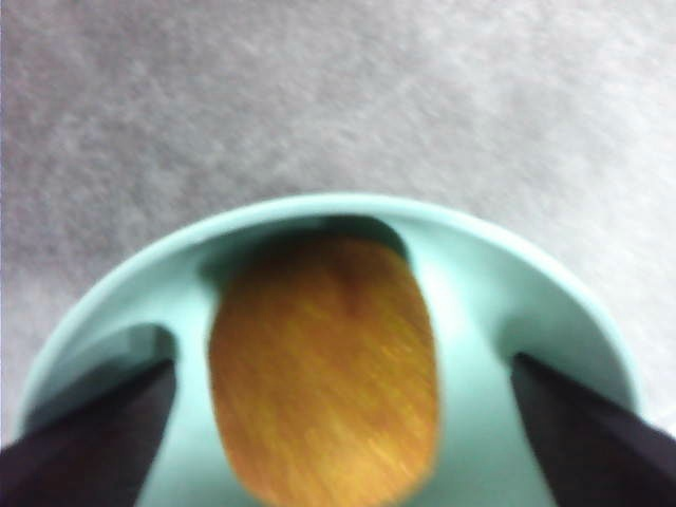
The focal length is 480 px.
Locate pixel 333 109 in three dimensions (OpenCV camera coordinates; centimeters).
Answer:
(-0.3, -3.8, 12.5)

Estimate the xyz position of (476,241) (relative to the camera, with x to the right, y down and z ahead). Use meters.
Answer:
(0.031, -0.003, 0.115)

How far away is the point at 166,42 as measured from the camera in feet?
0.39

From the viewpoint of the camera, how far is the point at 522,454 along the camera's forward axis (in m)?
0.12

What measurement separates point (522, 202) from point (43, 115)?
0.13 m

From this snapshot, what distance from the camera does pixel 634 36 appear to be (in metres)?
0.12

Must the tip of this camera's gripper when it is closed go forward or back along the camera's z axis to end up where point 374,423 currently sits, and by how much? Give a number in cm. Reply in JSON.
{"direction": "back", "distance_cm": 2.1}

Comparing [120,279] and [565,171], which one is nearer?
[120,279]

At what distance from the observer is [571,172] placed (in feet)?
0.44

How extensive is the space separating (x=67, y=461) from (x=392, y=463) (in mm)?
63

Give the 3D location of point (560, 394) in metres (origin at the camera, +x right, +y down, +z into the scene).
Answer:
(0.044, 0.029, 0.099)

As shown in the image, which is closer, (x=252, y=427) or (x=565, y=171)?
(x=252, y=427)

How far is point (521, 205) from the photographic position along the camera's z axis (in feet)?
0.45

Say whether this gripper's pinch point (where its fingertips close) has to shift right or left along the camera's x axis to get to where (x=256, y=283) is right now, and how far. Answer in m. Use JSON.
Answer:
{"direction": "left", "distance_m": 0.021}

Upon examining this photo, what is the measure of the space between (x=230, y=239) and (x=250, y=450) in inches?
1.84

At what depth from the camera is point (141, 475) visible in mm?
106

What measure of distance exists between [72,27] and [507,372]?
14.1 cm

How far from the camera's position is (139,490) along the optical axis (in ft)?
0.35

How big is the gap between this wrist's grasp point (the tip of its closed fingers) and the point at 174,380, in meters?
0.04

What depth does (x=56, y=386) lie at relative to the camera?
88 mm

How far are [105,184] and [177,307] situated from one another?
41 mm

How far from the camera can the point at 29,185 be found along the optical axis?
12.7 cm

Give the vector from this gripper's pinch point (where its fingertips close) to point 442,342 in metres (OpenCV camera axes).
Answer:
(0.026, -0.005, 0.011)

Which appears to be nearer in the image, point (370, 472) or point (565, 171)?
point (370, 472)

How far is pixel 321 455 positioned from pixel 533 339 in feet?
0.18
